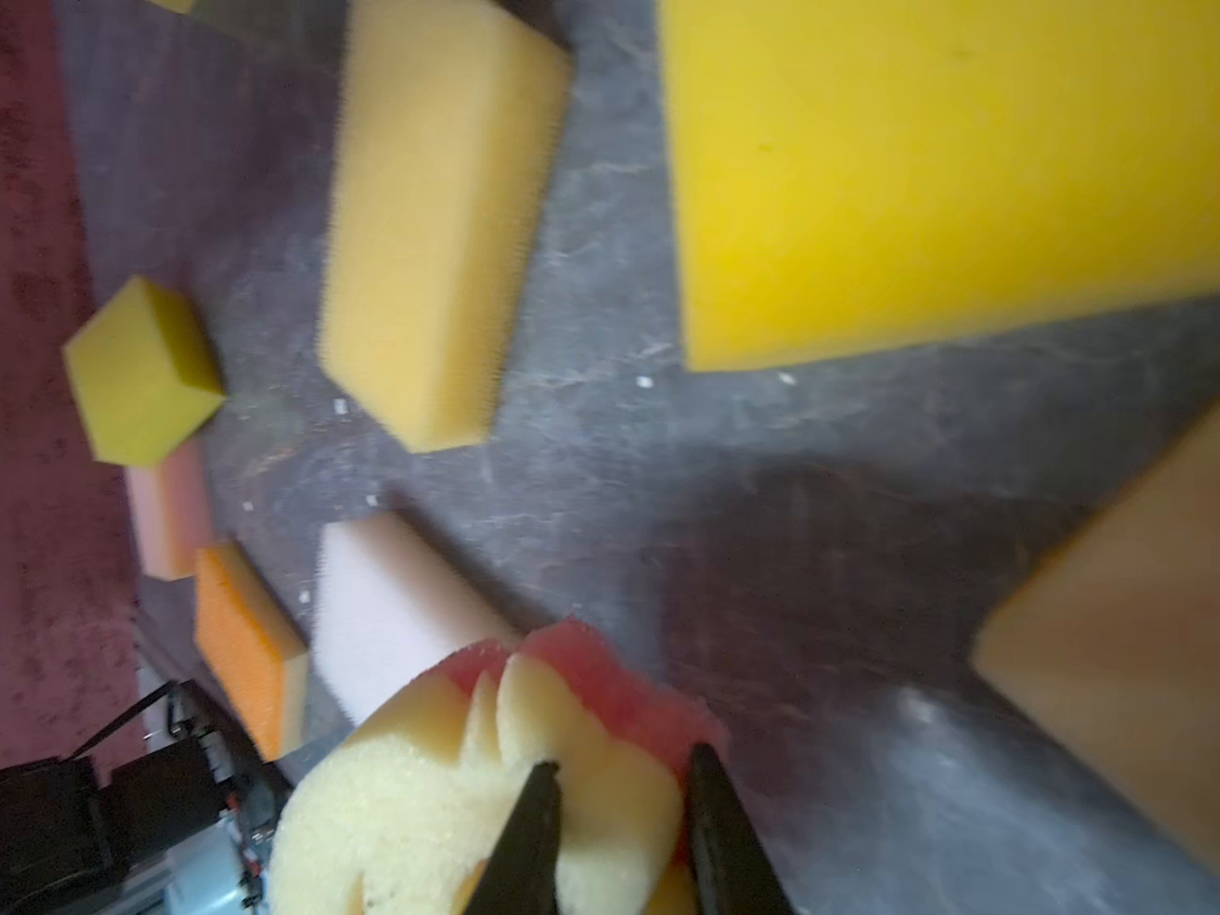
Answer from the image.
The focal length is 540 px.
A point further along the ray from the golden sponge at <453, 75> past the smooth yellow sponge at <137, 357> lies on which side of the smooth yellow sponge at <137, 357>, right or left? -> left
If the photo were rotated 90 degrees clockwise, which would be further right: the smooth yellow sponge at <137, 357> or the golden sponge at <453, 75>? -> the golden sponge
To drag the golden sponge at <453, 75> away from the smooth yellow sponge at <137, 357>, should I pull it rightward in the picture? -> yes
